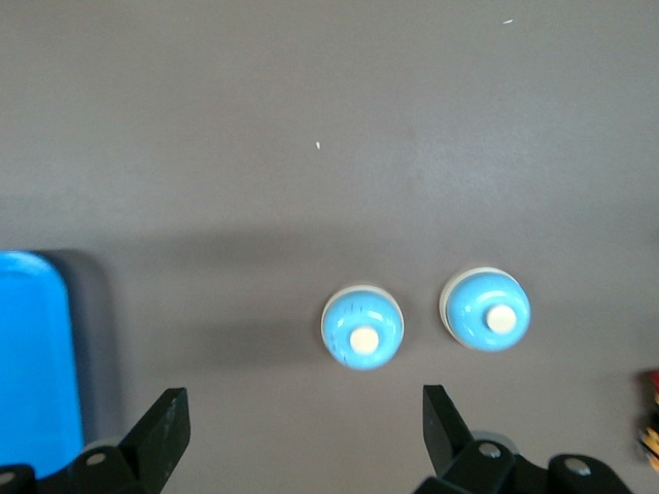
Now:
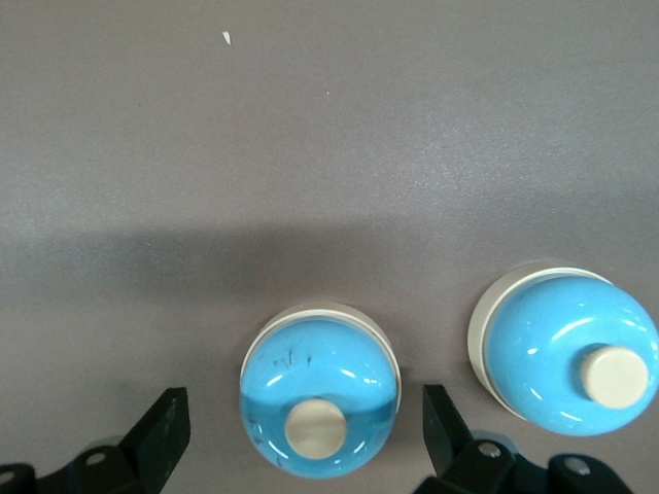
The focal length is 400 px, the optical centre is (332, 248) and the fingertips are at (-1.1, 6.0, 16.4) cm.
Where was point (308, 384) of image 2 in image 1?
[360, 321]
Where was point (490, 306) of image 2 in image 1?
[450, 288]
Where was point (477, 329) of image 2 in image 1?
[443, 301]
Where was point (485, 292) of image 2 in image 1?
[448, 281]
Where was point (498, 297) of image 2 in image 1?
[454, 284]
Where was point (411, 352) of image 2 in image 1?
[409, 311]
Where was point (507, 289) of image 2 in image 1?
[458, 279]
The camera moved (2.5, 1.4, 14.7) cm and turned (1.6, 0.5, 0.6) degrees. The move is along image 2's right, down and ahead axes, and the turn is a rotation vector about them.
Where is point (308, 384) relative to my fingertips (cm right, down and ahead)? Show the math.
In image 1: (360, 321)
Lens distortion: small
With the camera's turn undone = (360, 321) rotated by (-1.6, -0.5, -0.6) degrees = (357, 332)
Shift in y = 332 - 384 = -52 px
Pixels from centre = 332 - 248 = 84 px
Depth = (focal length · move down - pixels from centre · move ahead) / shift = (400 · 1.4 - 84 · 14.7) / (-52) = (560 - 1234.8) / (-52) = -674.8 / (-52) = 13.0 cm
Right of the camera = (x - centre x) · depth / focal length = (308 - 332) · 13.0 / 400 = -0.8 cm
Down from the camera = (y - centre y) · depth / focal length = (384 - 248) · 13.0 / 400 = 4.4 cm
From the fingertips = (right, down, depth) - fingertips = (-0.8, 4.4, 13.0) - (-1.1, 6.0, 16.4) = (0.3, -1.6, -3.4) cm
Between the fingers? no
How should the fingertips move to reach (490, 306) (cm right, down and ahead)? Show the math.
In image 1: (450, 288)
Lens distortion: small
With the camera's turn undone = (450, 288) rotated by (-1.6, -0.5, -0.6) degrees = (447, 298)
Shift in x = 447 - 490 = -43 px
Pixels from centre = 447 - 332 = 115 px
Depth = (focal length · move right - pixels from centre · move ahead) / shift = (400 · 2.5 - 115 · 14.7) / (-43) = (1000 - 1690.5) / (-43) = -690.5 / (-43) = 16.1 cm
Right of the camera = (x - centre x) · depth / focal length = (490 - 332) · 16.1 / 400 = 6.4 cm
Down from the camera = (y - centre y) · depth / focal length = (306 - 248) · 16.1 / 400 = 2.3 cm
From the fingertips = (right, down, depth) - fingertips = (6.4, 2.3, 16.1) - (-1.1, 6.0, 16.4) = (7.5, -3.7, -0.3) cm
Between the fingers? no
